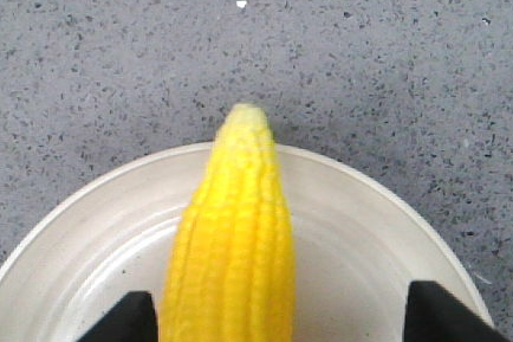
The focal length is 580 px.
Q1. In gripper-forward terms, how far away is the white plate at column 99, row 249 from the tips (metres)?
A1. 0.11 metres in the pointing direction.

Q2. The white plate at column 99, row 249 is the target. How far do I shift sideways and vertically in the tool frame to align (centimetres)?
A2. Shift 7 centimetres left and 4 centimetres down.

